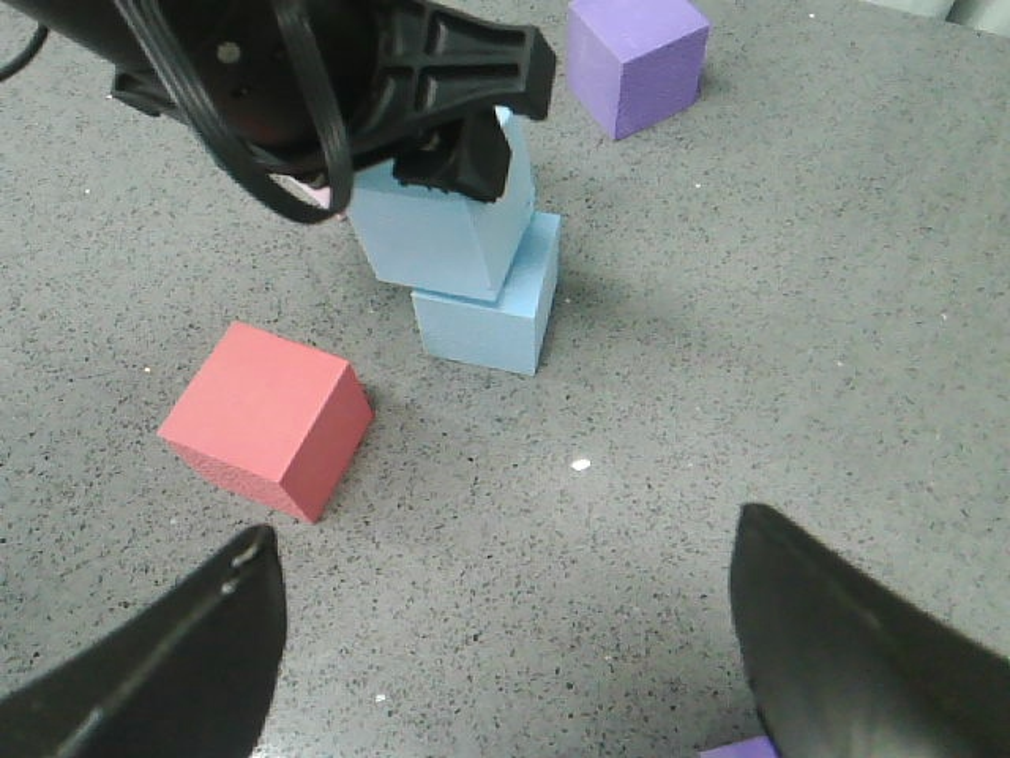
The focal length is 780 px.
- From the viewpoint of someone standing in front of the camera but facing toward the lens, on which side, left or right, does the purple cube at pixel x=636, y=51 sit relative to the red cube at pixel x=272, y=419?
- Left
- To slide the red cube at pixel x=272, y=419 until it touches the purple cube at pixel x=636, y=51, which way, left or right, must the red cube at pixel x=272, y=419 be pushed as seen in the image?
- Right
